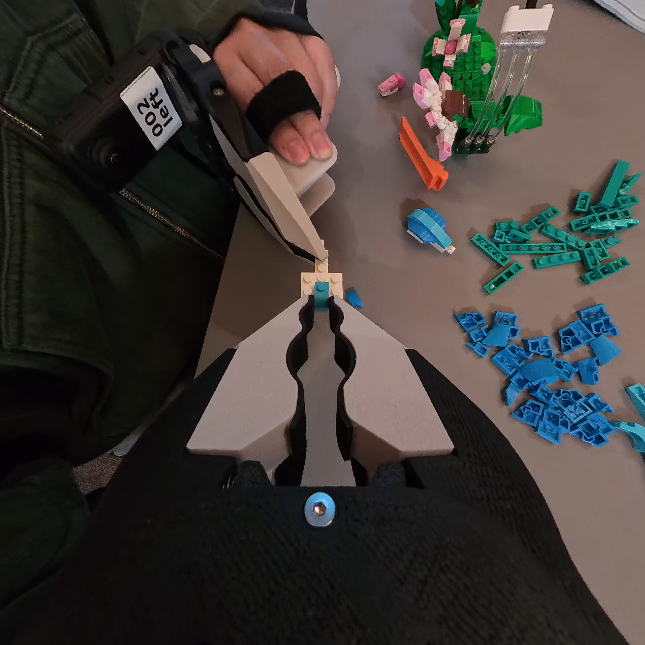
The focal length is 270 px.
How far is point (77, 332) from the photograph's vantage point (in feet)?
0.615

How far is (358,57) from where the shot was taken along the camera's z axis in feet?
0.876

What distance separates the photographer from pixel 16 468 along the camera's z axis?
0.198 meters

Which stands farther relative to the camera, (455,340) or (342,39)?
(342,39)

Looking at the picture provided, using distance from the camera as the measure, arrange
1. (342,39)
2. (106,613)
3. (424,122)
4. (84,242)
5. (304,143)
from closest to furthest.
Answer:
1. (106,613)
2. (304,143)
3. (84,242)
4. (424,122)
5. (342,39)

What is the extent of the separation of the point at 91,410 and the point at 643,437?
1.319ft

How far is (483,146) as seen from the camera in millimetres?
199

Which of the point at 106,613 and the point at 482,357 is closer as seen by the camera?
the point at 106,613

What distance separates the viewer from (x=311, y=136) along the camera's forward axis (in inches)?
6.17

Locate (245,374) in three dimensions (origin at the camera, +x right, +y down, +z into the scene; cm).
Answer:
(-2.5, 1.6, 8.6)

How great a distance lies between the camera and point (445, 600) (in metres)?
0.040

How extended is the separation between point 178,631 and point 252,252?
0.232 meters

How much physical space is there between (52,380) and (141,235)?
129 mm

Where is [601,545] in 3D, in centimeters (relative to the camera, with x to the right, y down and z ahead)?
(17.7, 14.1, 17.2)

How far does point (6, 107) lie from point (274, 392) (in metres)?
0.231

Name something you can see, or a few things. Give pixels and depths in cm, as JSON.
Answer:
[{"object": "orange separator", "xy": [422, 159], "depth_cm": 22.2}, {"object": "grey table", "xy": [401, 296], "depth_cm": 21.7}, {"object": "green flower model", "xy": [460, 77], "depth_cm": 23.9}]

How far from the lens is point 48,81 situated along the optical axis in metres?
0.167

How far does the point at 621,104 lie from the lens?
22.7 cm
